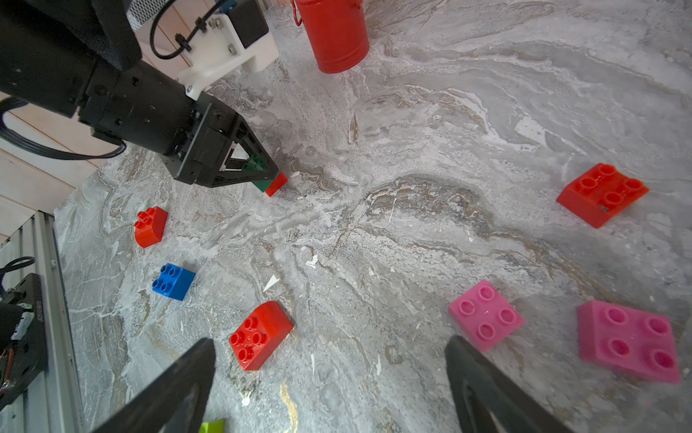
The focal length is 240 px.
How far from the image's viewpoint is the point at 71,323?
13.19 inches

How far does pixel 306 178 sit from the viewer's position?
1.027 feet

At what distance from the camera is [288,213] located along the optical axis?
0.970ft

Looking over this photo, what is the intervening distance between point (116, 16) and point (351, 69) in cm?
32.0

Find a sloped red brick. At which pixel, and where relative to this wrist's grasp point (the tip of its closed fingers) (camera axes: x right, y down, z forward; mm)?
[602,194], offset (196, -64, 80)

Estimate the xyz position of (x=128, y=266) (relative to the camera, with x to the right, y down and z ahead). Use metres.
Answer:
(-0.296, 0.072, 0.351)

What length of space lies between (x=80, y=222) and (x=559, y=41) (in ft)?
2.599

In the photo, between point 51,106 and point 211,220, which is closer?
point 51,106

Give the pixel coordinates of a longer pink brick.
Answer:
(629,339)

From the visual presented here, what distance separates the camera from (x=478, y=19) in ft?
1.137

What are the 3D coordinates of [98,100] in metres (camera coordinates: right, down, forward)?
(-0.151, -0.068, 0.156)

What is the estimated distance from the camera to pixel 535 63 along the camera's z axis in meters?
0.275

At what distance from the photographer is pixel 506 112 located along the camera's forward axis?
25.8 centimetres

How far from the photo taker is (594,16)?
0.910ft

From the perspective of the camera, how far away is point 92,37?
14.0 centimetres

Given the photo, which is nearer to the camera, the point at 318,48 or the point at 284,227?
the point at 284,227

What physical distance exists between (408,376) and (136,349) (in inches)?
11.71

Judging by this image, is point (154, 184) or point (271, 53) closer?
point (271, 53)

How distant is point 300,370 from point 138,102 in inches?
8.99

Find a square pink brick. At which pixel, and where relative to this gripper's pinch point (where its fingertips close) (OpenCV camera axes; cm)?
(486, 314), offset (10.5, 1.3, 7.0)
